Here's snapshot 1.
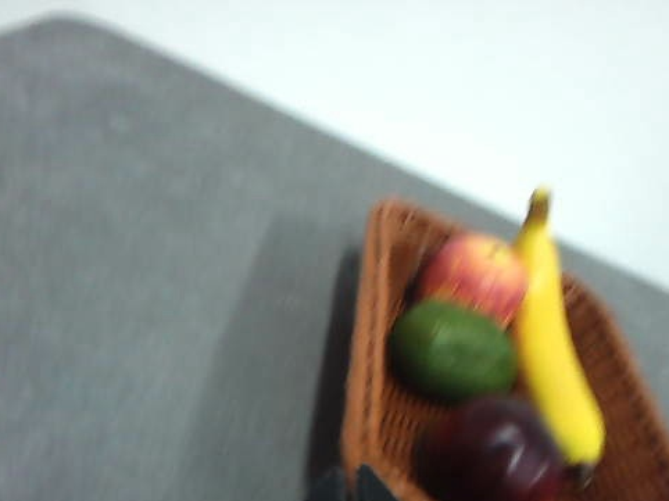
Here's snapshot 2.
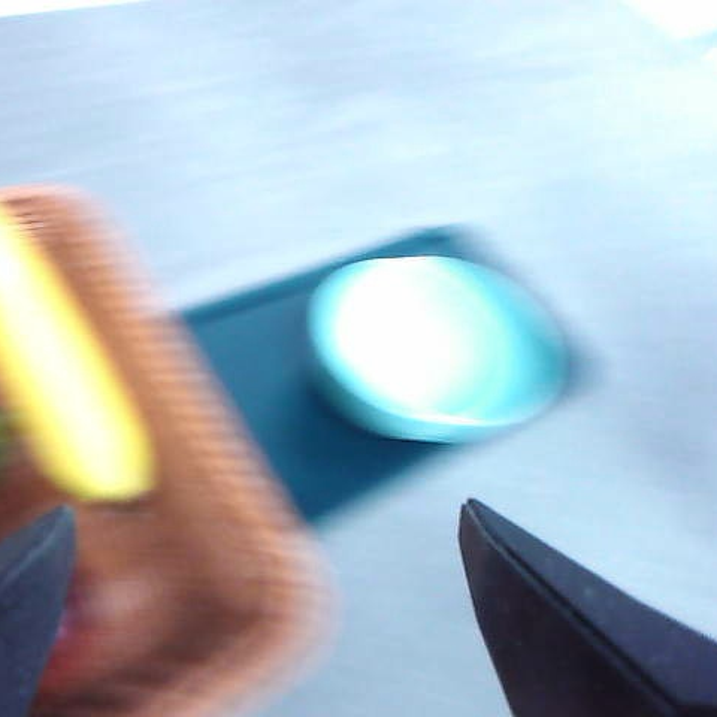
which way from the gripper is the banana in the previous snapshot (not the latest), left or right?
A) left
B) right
B
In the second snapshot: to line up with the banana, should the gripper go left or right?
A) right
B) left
B
